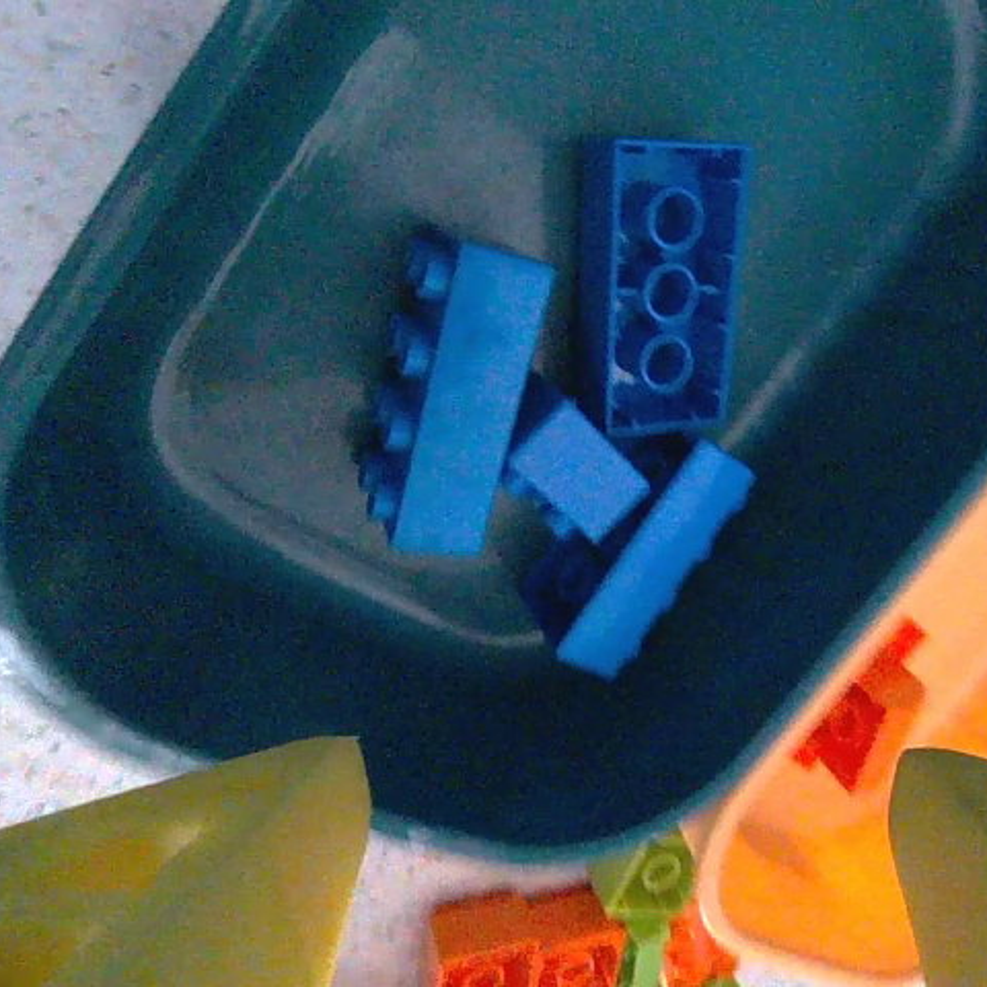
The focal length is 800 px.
Suppose the blue lego @ x=665, y=200 gets flicked horizontally so it leaves the picture as soon as possible. Does it go left or right?
a) left
b) right
b
Which way should the blue lego @ x=665, y=200 slide to reach the farther side edge of the photo, left or right?
a) right
b) left
b
